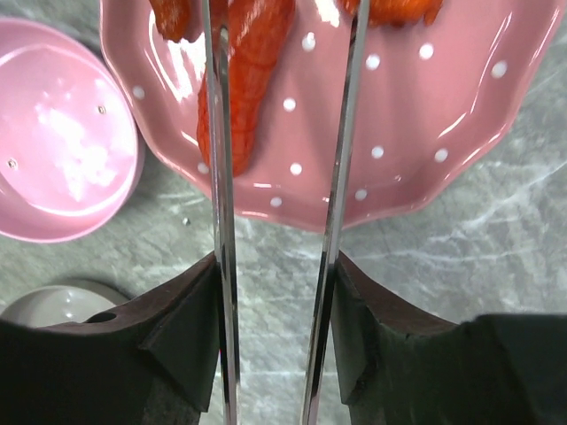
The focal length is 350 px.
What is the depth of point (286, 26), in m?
0.148
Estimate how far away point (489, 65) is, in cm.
15.9
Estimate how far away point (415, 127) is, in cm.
17.6
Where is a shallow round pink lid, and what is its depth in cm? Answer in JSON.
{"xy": [72, 154], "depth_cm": 20.1}
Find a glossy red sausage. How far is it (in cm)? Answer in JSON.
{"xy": [259, 22], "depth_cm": 14.1}
